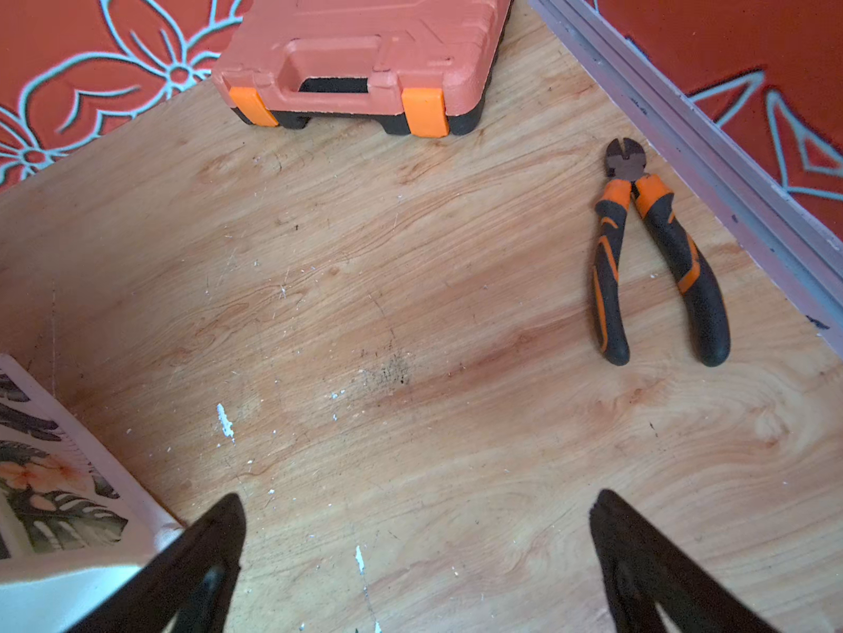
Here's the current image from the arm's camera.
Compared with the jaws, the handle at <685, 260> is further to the right in the image.
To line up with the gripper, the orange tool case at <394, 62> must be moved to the right in this image.
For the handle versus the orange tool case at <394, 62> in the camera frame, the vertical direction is down.
